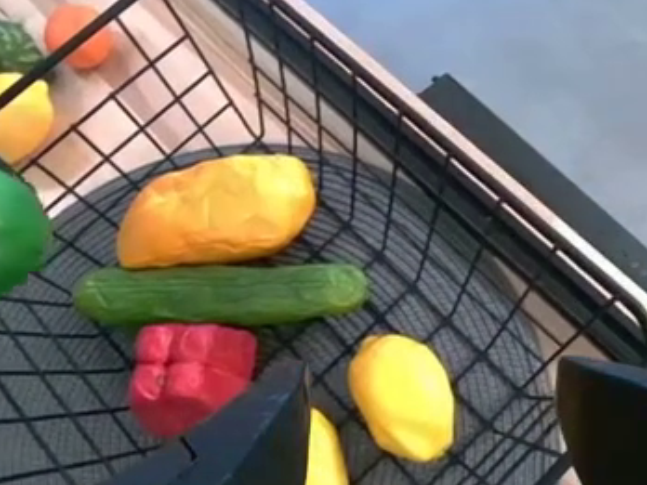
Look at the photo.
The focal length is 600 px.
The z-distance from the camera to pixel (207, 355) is 300 millimetres.
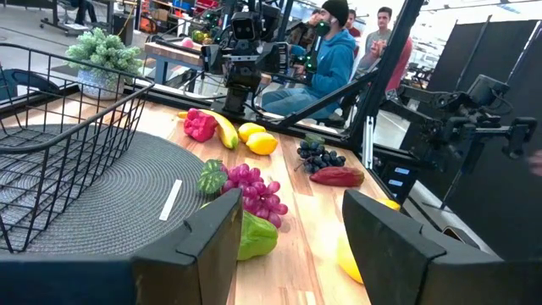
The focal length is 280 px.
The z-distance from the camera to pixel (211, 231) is 69 millimetres.
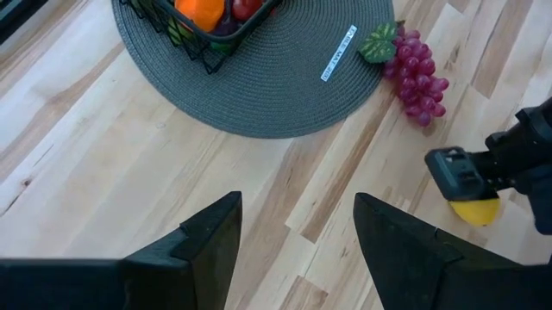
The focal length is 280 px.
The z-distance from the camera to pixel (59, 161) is 288 millimetres.
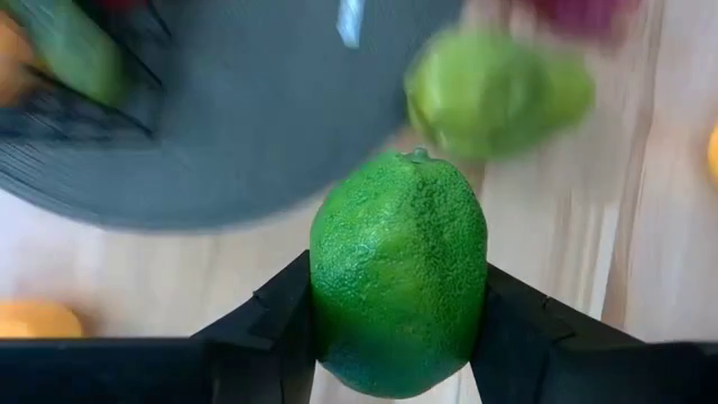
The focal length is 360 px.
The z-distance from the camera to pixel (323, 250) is 83 millimetres.
